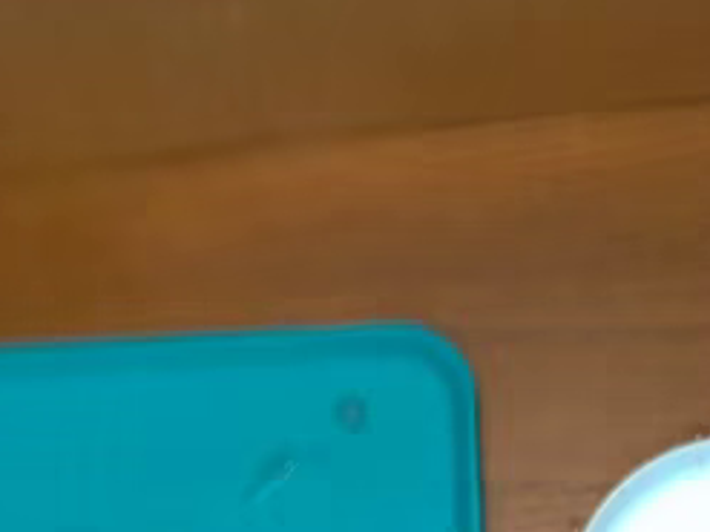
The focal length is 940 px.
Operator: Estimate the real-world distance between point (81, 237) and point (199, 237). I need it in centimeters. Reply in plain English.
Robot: That's roughly 9.0 cm.
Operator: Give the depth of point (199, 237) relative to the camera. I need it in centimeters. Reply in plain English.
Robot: Looks like 63.9 cm.
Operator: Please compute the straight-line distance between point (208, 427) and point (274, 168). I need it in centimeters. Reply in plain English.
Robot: I'd say 20.0 cm.
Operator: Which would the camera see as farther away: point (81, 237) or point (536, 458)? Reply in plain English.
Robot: Point (81, 237) lies farther out.
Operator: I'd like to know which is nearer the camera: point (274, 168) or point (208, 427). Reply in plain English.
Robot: Point (208, 427).
